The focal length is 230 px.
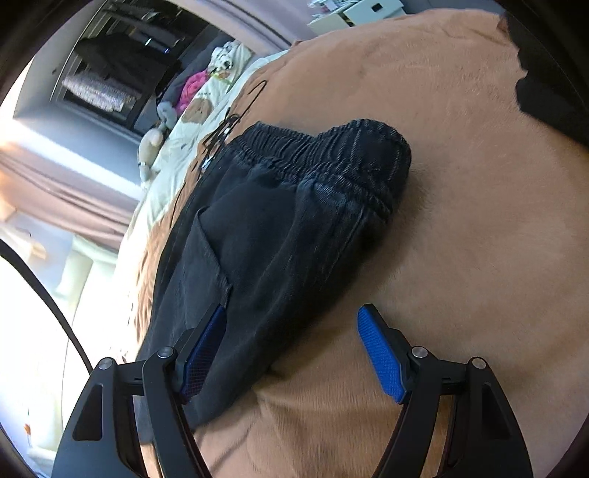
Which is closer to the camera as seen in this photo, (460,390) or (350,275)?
(460,390)

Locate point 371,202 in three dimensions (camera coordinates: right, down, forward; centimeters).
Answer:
(3.6, -2.1, 9.8)

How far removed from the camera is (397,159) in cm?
10.1

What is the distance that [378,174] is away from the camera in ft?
0.33

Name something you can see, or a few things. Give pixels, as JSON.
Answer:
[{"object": "blanket", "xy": [460, 239]}, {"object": "gathered elastic waistband", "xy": [331, 158]}]

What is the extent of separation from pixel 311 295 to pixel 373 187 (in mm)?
58

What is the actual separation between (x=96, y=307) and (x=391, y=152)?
157.9 cm

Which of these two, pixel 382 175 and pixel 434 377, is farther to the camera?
pixel 382 175

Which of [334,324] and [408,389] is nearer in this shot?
[408,389]

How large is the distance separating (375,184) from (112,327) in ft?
3.55

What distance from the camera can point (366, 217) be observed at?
98mm

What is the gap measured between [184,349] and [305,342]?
0.07 meters

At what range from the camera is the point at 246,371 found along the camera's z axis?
0.12 m

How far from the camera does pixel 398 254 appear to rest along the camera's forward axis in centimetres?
10.4

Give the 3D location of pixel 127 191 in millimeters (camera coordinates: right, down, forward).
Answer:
(-988, -350, 1115)

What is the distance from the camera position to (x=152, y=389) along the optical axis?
0.167 feet

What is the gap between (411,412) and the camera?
45mm

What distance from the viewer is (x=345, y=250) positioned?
0.339ft
